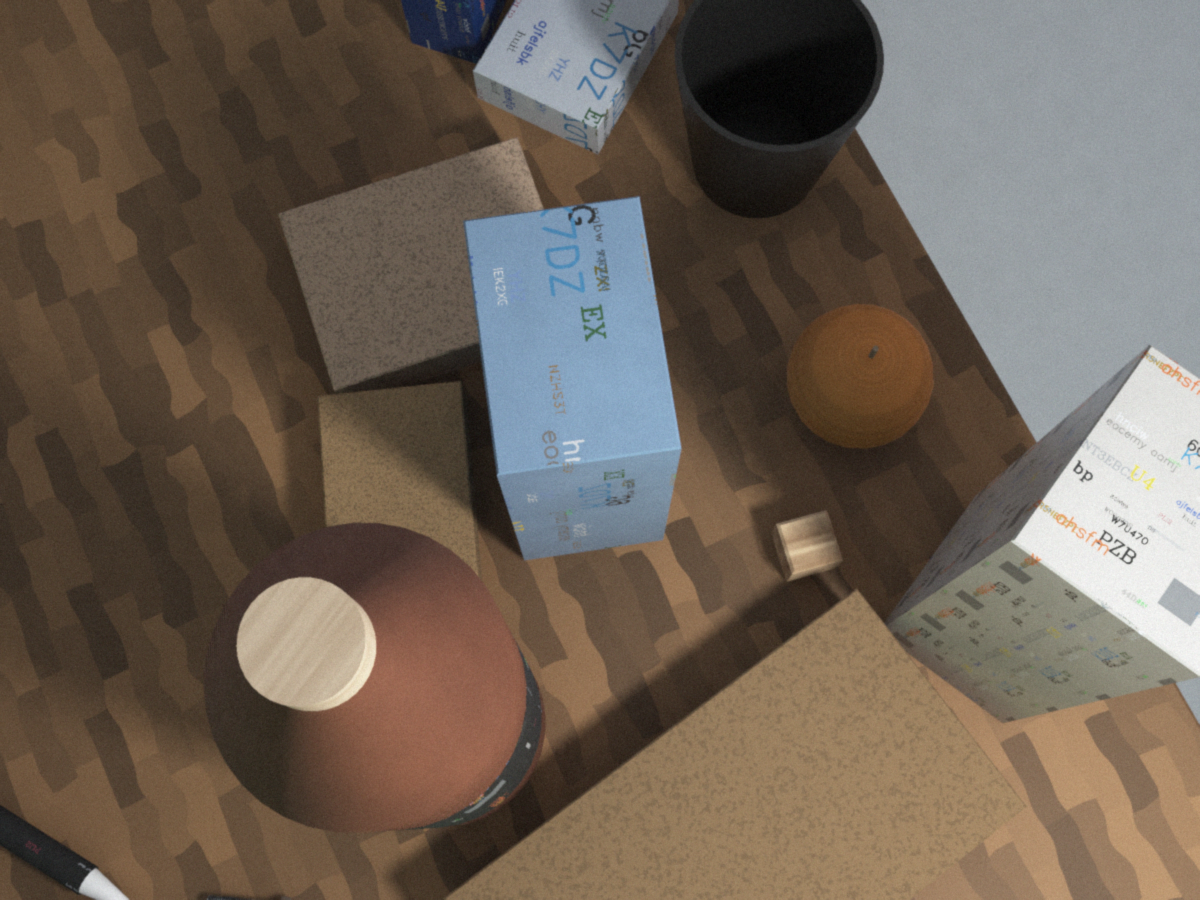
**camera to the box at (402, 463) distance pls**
The box at (402, 463) sits about 63.9 cm away.

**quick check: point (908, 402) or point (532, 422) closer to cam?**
Point (532, 422) is nearer.

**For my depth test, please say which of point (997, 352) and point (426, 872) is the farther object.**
Probably point (997, 352).

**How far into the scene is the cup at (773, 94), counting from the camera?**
I'd say 69.7 cm.

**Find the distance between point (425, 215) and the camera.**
It's roughly 66.6 cm from the lens.

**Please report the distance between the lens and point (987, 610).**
The camera is 50.8 cm from point (987, 610).

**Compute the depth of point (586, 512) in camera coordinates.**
57.2 cm from the camera.

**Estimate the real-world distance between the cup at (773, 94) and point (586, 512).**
I'd say 25.0 cm.

